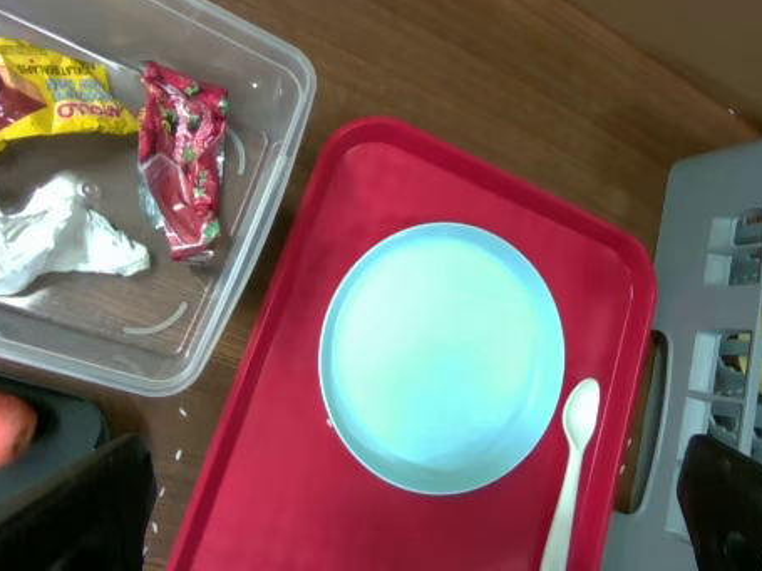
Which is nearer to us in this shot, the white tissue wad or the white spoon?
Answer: white tissue wad
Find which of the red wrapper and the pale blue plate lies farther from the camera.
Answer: pale blue plate
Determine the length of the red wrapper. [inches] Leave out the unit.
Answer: 4.3
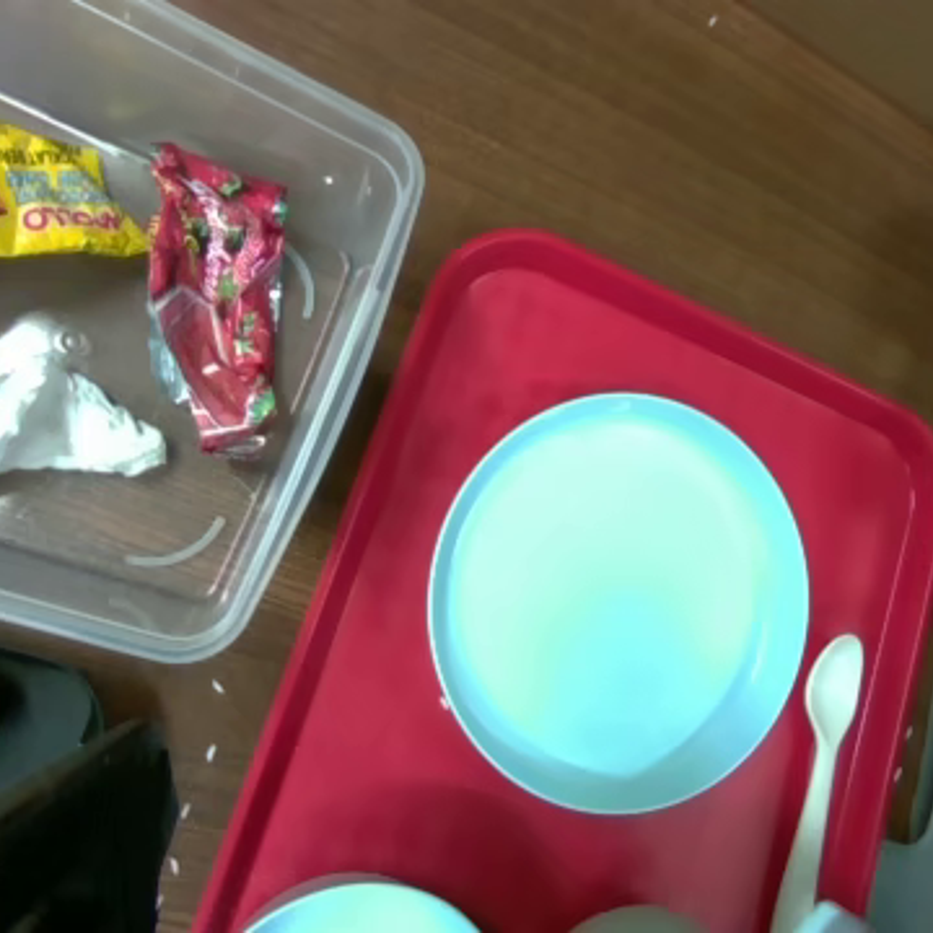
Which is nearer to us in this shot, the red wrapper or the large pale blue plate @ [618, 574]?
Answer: red wrapper
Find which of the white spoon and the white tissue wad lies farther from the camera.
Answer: white spoon
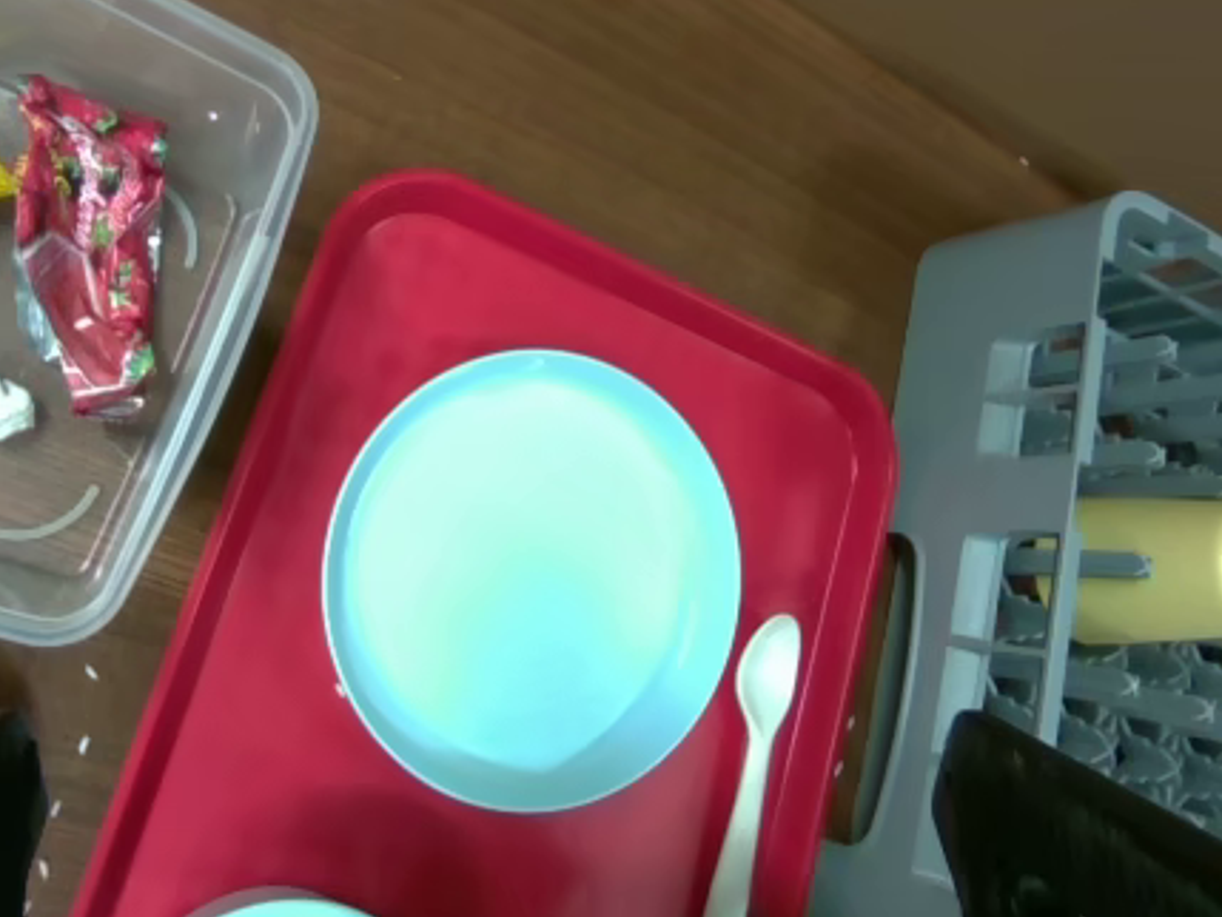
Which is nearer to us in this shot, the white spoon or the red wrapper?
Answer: red wrapper
